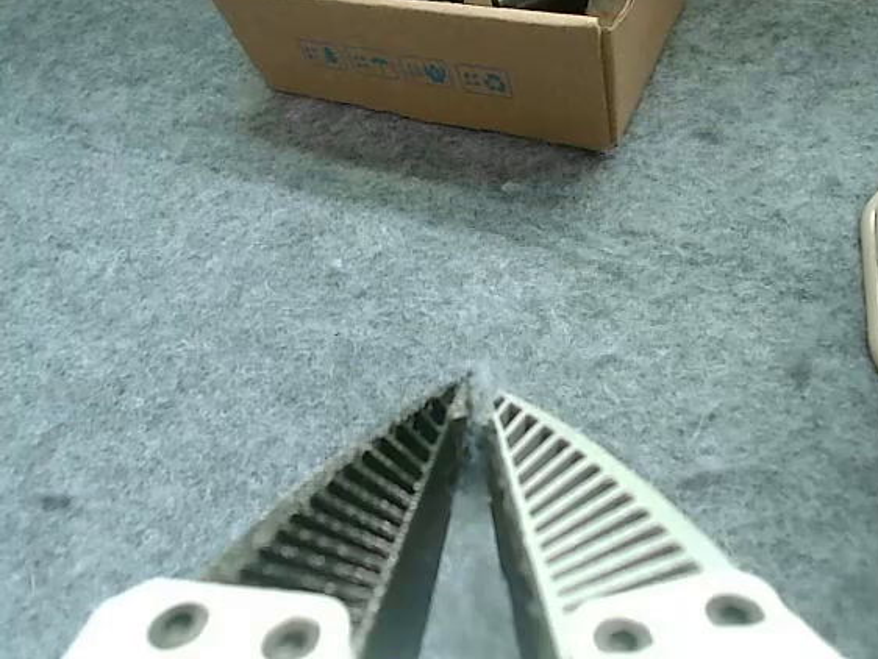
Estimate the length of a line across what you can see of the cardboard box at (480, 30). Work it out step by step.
True size ≈ 16.1 cm
Edge pixels: (231, 30), (670, 30)
Size in the image = 670 - 231 = 439 px
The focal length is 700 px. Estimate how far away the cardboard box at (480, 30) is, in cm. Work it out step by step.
Depth = focal length · true size / size in the image = 700 · 16.1 / 439 = 25.7 cm
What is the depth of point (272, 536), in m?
0.089
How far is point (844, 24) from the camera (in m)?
0.248
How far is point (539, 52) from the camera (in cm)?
20.9
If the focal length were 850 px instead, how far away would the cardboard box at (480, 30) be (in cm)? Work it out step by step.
Depth = focal length · true size / size in the image = 850 · 16.1 / 439 = 31.2 cm
